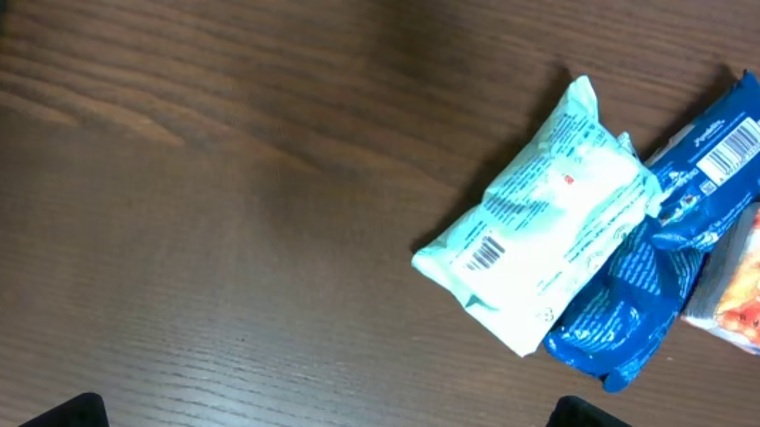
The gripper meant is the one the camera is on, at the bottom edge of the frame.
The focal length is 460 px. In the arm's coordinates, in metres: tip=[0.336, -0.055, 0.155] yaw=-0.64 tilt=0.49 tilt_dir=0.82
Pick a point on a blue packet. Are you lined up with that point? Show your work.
Blue packet: pixel (712, 168)
Where the gripper would land: (305, 325)
Gap right in the image ~ 0.211 m
Gap up in the image ~ 0.086 m
Image right, in the arm's axes = (cos(yaw), sin(yaw)) = (cos(-0.64), sin(-0.64)) = (0.802, -0.597)
Image up, in the arm's axes = (-sin(yaw), cos(yaw)) = (0.597, 0.802)
Move = gap right * image right + gap up * image up = 0.211 * (0.802, -0.597) + 0.086 * (0.597, 0.802) = (0.221, -0.057) m
New position = tip + move = (0.336, -0.055) + (0.221, -0.057) = (0.557, -0.112) m
Distance to move = sqrt(0.221**2 + (-0.057)**2) = 0.228 m
Lined up (within 0.02 m)? 0.228 >= 0.02, so no
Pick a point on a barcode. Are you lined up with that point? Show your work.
Barcode: pixel (490, 249)
Where the gripper would land: (305, 325)
Gap right in the image ~ 0.095 m
Gap up in the image ~ 0.043 m
Image right, in the arm's axes = (cos(yaw), sin(yaw)) = (cos(-0.64), sin(-0.64)) = (0.802, -0.597)
Image up, in the arm's axes = (-sin(yaw), cos(yaw)) = (0.597, 0.802)
Move = gap right * image right + gap up * image up = 0.095 * (0.802, -0.597) + 0.043 * (0.597, 0.802) = (0.102, -0.022) m
New position = tip + move = (0.336, -0.055) + (0.102, -0.022) = (0.438, -0.077) m
Distance to move = sqrt(0.102**2 + (-0.022)**2) = 0.104 m
Lined up (within 0.02 m)? 0.104 >= 0.02, so no
